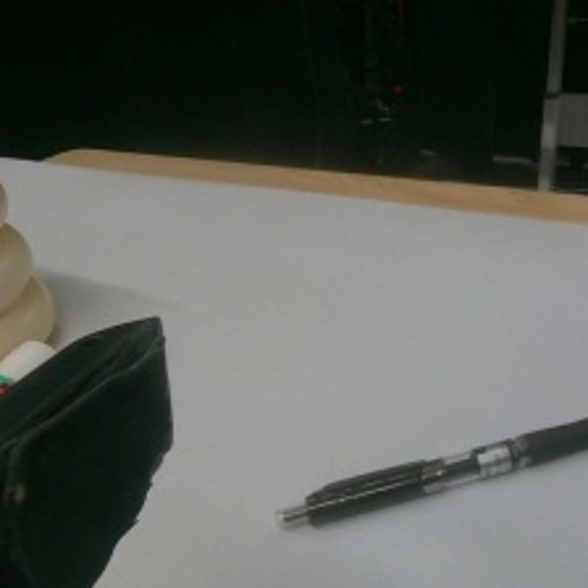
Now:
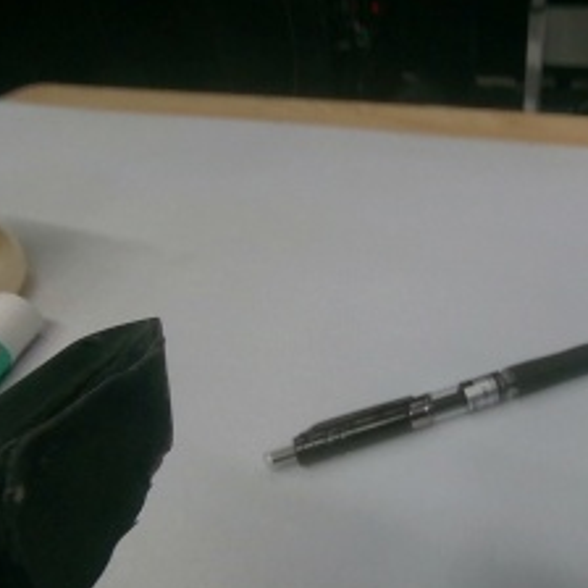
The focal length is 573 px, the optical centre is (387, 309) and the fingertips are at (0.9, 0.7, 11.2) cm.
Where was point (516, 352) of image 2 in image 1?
[528, 421]
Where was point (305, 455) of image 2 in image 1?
[317, 515]
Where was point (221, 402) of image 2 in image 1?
[236, 458]
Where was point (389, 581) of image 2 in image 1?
out of view
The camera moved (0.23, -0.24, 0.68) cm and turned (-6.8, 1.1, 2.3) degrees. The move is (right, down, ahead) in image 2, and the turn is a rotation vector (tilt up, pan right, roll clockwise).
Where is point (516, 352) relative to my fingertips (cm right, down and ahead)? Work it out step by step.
Same point in image 1: (528, 421)
Lens distortion: small
With the camera's turn undone = (528, 421) rotated by (6.8, -1.1, -2.3) degrees = (517, 346)
Shift in y = 346 - 352 = -6 px, too small to triangulate
Estimated depth: about 24.1 cm
Right of the camera = (x - centre x) * depth / focal length = (516 - 387) * 24.1 / 573 = 5.4 cm
Down from the camera = (y - centre y) * depth / focal length = (352 - 309) * 24.1 / 573 = 1.8 cm
Offset = (right, down, depth) - fingertips = (5.4, 1.8, 24.1) - (0.9, 0.7, 11.2) = (4.5, 1.1, 12.9) cm
Between the fingers? no
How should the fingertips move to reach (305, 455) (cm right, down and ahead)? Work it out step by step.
Same point in image 1: (317, 515)
Lens distortion: small
With the camera's turn undone = (317, 515) rotated by (6.8, -1.1, -2.3) degrees = (315, 444)
Shift in y = 444 - 455 = -11 px
Pixels from centre = 444 - 309 = 135 px
Depth = (focal length * move down - pixels from centre * move ahead) / shift = (573 * (-0.24) - 135 * 0.68) / (-11) = (-137.52 - 91.8) / (-11) = -229.32 / (-11) = 20.8 cm
Right of the camera = (x - centre x) * depth / focal length = (305 - 387) * 20.8 / 573 = -3.0 cm
Down from the camera = (y - centre y) * depth / focal length = (455 - 309) * 20.8 / 573 = 5.3 cm
Offset = (right, down, depth) - fingertips = (-3.0, 5.3, 20.8) - (0.9, 0.7, 11.2) = (-3.9, 4.6, 9.6) cm
Between the fingers? no
